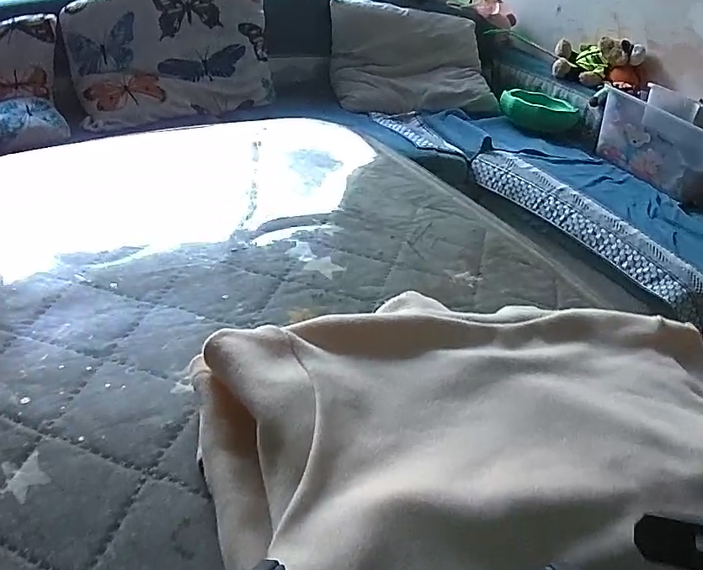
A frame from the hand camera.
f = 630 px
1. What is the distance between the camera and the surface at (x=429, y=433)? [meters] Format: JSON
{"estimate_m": 0.239}
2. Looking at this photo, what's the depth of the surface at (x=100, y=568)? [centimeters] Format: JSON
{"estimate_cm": 17.5}
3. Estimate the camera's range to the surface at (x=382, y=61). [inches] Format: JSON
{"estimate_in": 80.3}
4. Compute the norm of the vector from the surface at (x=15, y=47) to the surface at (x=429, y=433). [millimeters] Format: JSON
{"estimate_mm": 1671}
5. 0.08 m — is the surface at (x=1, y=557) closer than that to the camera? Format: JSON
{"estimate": false}
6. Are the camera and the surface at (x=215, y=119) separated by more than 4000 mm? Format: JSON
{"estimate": false}
